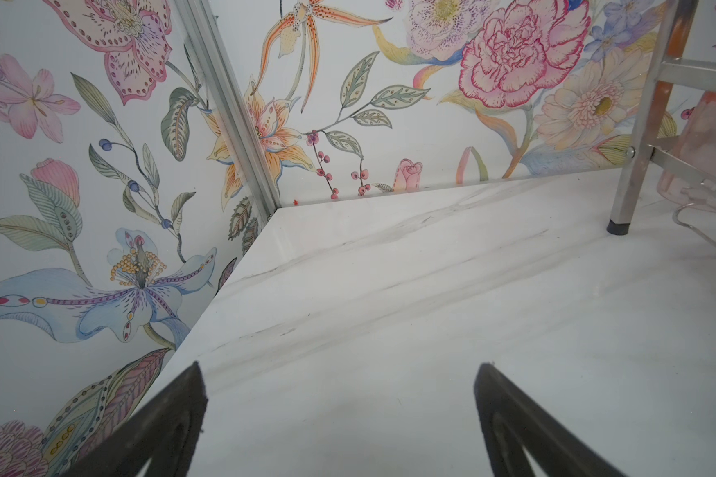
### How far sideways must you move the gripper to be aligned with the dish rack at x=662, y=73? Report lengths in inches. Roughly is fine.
Something like 10 in right.

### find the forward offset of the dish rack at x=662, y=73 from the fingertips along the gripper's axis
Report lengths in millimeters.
Approx. 184 mm.

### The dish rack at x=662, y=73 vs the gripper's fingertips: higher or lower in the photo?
In the photo, the dish rack at x=662, y=73 appears higher than the gripper's fingertips.

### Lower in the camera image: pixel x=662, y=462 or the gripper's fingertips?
In the camera image, pixel x=662, y=462 appears lower than the gripper's fingertips.

